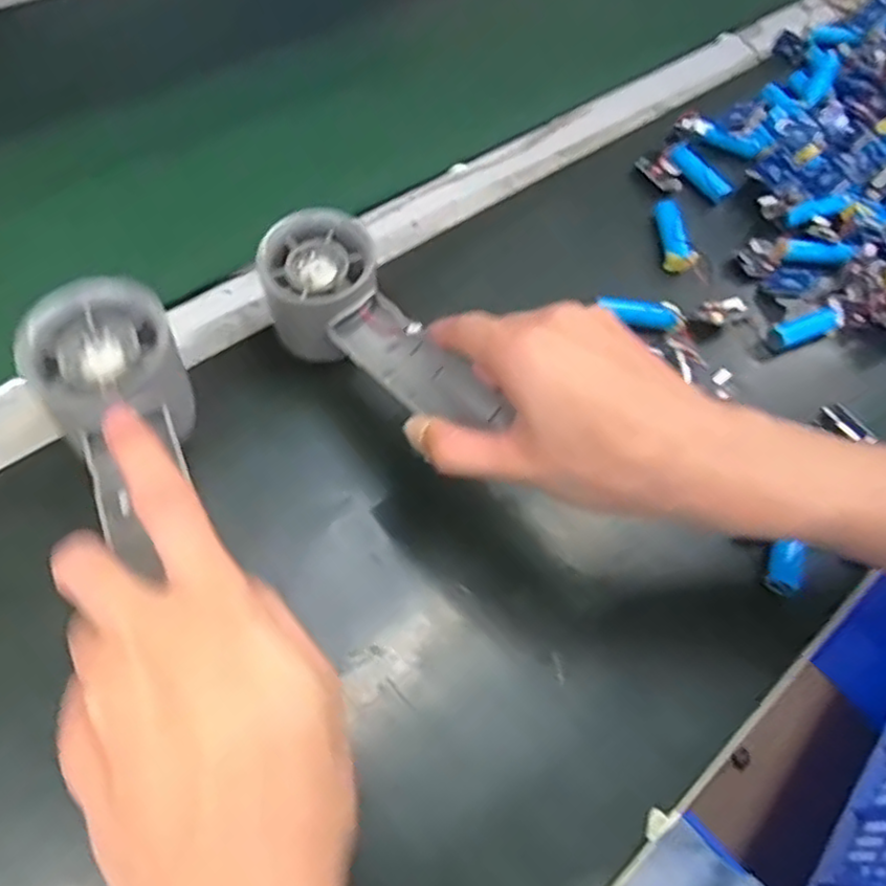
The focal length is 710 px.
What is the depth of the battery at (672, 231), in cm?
47.2
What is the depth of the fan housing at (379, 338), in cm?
36.0
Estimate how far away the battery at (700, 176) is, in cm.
50.9
